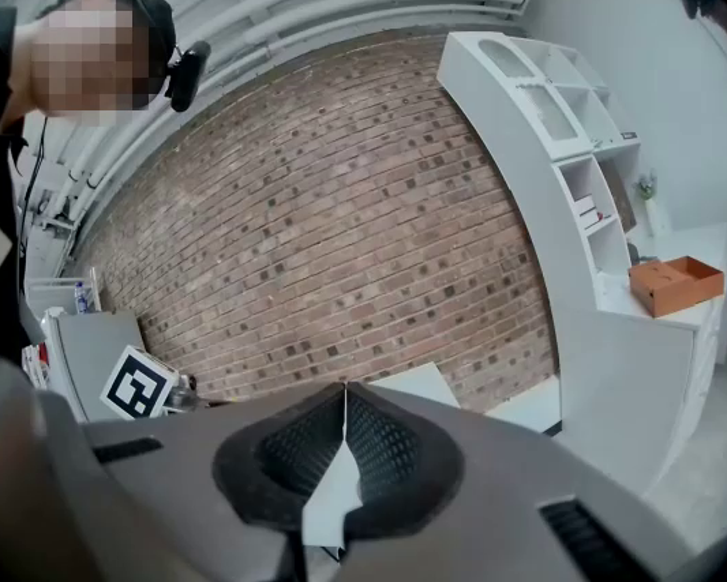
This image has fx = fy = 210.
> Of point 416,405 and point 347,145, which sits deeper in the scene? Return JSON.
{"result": "point 347,145"}
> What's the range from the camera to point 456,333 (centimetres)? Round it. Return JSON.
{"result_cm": 82}
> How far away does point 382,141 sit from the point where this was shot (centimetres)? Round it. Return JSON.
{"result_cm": 80}
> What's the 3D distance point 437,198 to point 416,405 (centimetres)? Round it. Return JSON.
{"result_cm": 89}
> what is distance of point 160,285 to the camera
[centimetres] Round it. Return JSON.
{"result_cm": 90}
